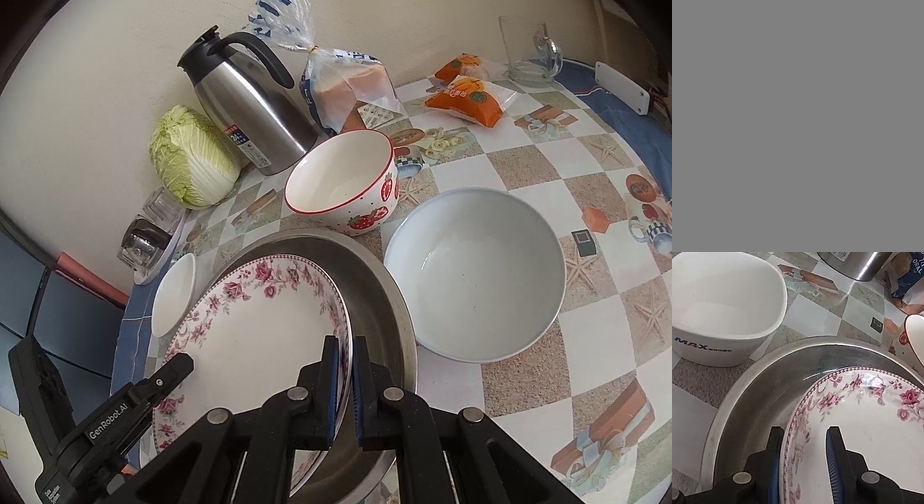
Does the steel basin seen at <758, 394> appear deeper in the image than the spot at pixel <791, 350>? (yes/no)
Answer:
no
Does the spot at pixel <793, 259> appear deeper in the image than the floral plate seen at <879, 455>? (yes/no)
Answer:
yes
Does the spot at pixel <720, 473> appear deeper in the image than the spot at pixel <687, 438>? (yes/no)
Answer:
no
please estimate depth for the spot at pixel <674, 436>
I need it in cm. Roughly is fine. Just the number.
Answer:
16
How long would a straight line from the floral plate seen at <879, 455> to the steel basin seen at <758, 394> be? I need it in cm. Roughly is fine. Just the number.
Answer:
10
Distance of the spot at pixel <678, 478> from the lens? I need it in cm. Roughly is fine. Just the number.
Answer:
15
